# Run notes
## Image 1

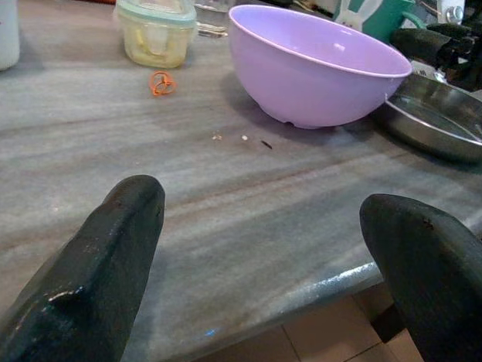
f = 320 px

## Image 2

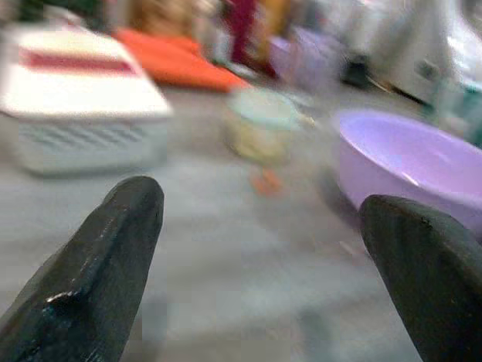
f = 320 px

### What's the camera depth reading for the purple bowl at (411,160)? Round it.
Along the camera's viewing axis, the purple bowl at (411,160) is 30 cm out.

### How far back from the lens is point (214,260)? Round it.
Point (214,260) is at a depth of 19 cm.

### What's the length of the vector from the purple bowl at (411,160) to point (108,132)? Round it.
distance from the purple bowl at (411,160) to point (108,132) is roughly 27 cm

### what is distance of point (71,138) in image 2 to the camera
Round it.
Measured from the camera, point (71,138) in image 2 is 21 cm away.

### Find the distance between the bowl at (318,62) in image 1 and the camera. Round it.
The z-distance from the camera to the bowl at (318,62) in image 1 is 19 cm.

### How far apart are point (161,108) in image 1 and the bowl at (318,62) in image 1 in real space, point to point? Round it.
The direct distance between point (161,108) in image 1 and the bowl at (318,62) in image 1 works out to 11 cm.

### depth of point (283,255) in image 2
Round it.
The camera sees point (283,255) in image 2 at a depth of 21 cm.

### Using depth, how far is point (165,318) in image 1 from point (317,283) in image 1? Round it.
Point (165,318) in image 1 and point (317,283) in image 1 are 7 cm apart.

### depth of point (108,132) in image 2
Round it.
Seen from the camera, point (108,132) in image 2 lies at a depth of 22 cm.

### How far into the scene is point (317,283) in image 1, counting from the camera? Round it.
Judging by eye, point (317,283) in image 1 is 15 cm from the camera.

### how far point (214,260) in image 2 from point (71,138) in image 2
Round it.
The distance from point (214,260) in image 2 to point (71,138) in image 2 is 12 cm.

